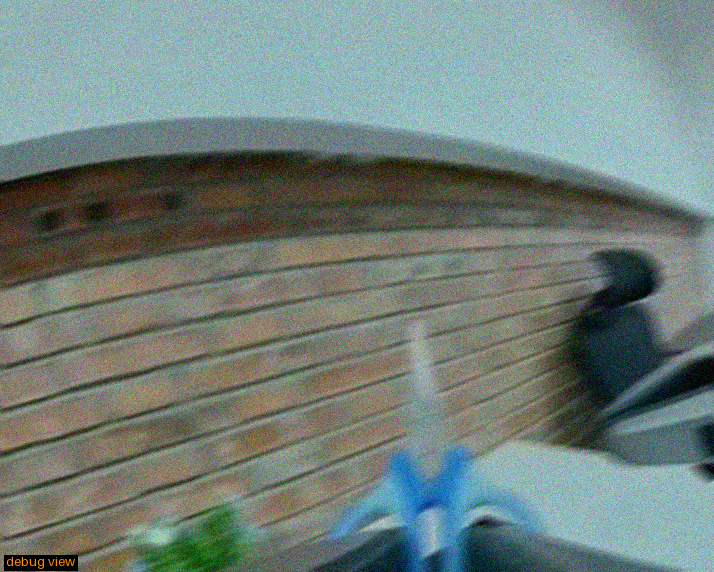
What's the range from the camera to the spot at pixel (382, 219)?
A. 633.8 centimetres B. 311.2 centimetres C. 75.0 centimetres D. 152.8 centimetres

C.

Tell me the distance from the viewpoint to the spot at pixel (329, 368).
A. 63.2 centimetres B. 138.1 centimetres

A.

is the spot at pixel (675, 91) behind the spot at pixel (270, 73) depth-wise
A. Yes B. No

A.

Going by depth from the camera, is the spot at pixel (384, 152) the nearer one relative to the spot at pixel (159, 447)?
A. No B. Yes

A.

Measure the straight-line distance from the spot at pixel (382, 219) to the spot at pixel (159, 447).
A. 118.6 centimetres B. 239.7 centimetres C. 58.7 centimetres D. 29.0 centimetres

C.

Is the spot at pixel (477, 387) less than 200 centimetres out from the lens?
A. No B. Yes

B.

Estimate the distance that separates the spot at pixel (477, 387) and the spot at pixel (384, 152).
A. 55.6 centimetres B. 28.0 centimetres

A.

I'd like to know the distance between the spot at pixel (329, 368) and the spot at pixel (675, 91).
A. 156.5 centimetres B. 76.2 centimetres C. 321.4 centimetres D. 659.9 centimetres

C.

